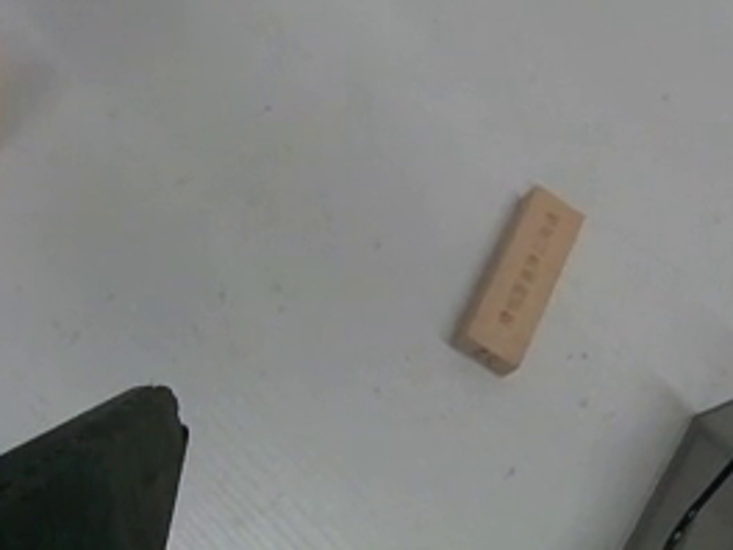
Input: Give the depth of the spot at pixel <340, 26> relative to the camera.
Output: 45.0 centimeters.
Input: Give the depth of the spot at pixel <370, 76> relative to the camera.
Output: 44.7 centimeters.
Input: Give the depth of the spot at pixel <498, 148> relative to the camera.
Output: 45.6 centimeters.
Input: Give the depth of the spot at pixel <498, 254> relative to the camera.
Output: 44.0 centimeters.
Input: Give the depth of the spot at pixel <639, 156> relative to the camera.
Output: 47.9 centimeters.
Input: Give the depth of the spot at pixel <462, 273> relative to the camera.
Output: 43.2 centimeters.
